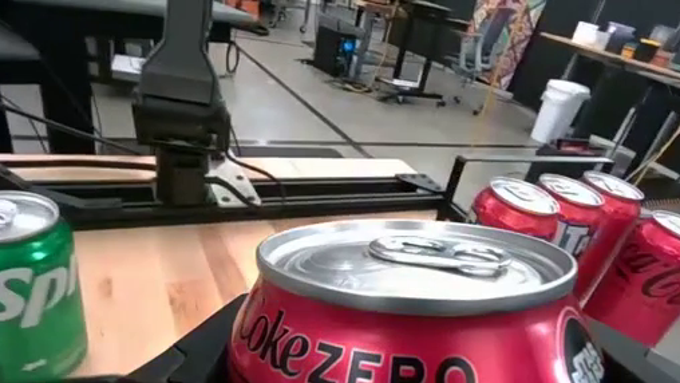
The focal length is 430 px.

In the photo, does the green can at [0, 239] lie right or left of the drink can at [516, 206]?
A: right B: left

B

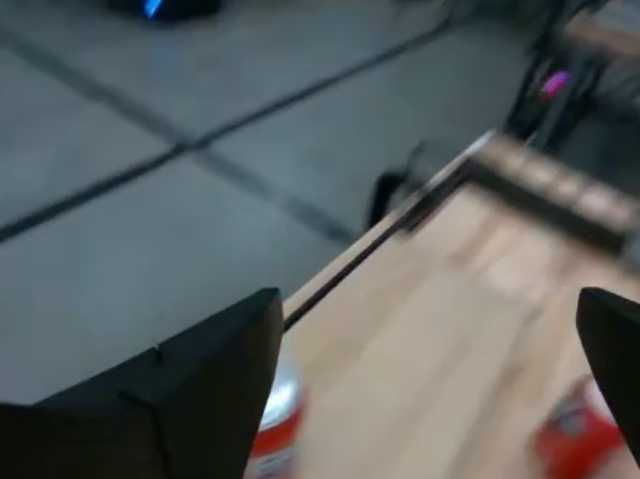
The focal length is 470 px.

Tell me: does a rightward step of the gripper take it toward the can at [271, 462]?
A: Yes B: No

B

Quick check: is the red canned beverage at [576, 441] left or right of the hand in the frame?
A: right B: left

A

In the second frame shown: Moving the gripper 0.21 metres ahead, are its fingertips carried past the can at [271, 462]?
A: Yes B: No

A

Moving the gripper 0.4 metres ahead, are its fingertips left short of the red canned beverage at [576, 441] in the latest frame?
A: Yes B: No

B

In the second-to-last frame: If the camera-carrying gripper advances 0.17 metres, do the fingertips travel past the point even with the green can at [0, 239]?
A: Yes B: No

A

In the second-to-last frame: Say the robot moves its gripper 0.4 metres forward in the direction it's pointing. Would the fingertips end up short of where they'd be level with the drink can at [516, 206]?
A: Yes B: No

B

